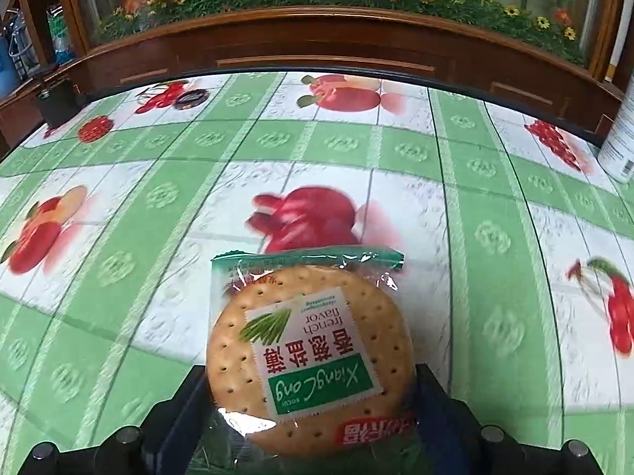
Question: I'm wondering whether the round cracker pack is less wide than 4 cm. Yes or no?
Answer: No

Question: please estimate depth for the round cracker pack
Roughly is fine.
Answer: About 11 cm

